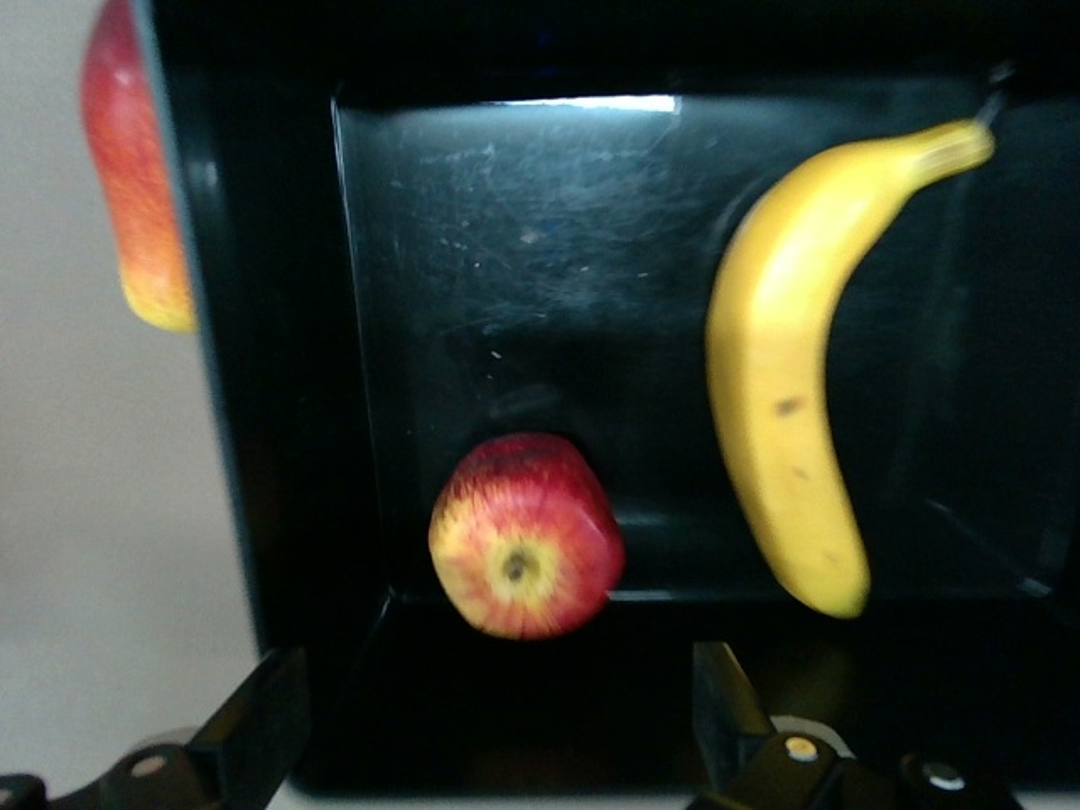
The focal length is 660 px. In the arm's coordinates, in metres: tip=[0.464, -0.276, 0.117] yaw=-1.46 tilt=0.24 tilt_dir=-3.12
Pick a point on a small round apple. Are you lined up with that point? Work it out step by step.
Small round apple: pixel (523, 539)
Spot straight below the gripper: (517, 543)
Error right in the image ≈ 0.002 m
Error up in the image ≈ 0.001 m
Image right, in the arm's axes = (cos(yaw), sin(yaw)) = (cos(-1.46), sin(-1.46)) = (0.111, -0.994)
Image up, in the arm's axes = (-sin(yaw), cos(yaw)) = (0.994, 0.111)
Move = error right × image right + error up × image up = 0.002 × (0.111, -0.994) + 0.001 × (0.994, 0.111) = (0.001, -0.002) m
Goal = tip + move = (0.464, -0.276) + (0.001, -0.002) = (0.465, -0.278) m
Length of the move = √(0.001² + (-0.002)²) = 0.002 m
Lined up (within 0.02 m)? 0.002 < 0.02, so yes
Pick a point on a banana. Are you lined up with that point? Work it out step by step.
Banana: pixel (793, 253)
Spot straight below the gripper: (517, 543)
Error right in the image ≈ 0.094 m
Error up in the image ≈ 0.090 m
Image right, in the arm's axes = (cos(yaw), sin(yaw)) = (cos(-1.46), sin(-1.46)) = (0.111, -0.994)
Image up, in the arm's axes = (-sin(yaw), cos(yaw)) = (0.994, 0.111)
Move = error right × image right + error up × image up = 0.094 × (0.111, -0.994) + 0.090 × (0.994, 0.111) = (0.100, -0.083) m
Goal = tip + move = (0.464, -0.276) + (0.100, -0.083) = (0.564, -0.359) m
Length of the move = √(0.100² + (-0.083)²) = 0.130 m
Lined up (within 0.02 m)? 0.130 ≥ 0.02, so no
